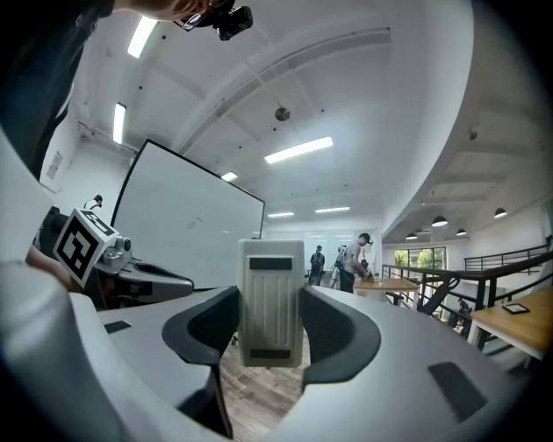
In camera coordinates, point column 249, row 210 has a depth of 4.6 feet.
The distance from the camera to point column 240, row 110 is 7.1 feet.
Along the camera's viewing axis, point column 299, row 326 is 0.3 feet out.
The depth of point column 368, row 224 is 16.6 feet.
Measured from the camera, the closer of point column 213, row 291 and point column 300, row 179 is point column 213, row 291.
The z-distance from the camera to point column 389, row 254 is 15.5 feet.
